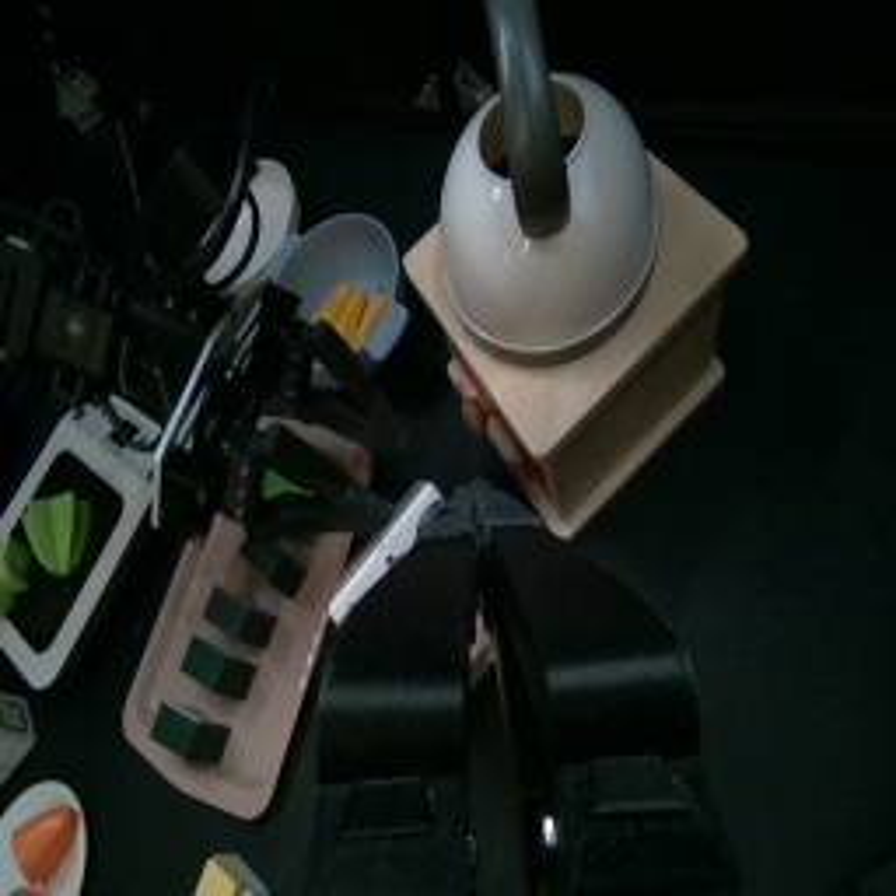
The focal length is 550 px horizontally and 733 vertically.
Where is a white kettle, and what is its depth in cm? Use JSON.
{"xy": [547, 218], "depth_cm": 24.4}
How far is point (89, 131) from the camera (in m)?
0.79
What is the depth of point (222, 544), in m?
0.45
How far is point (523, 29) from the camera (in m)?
0.22
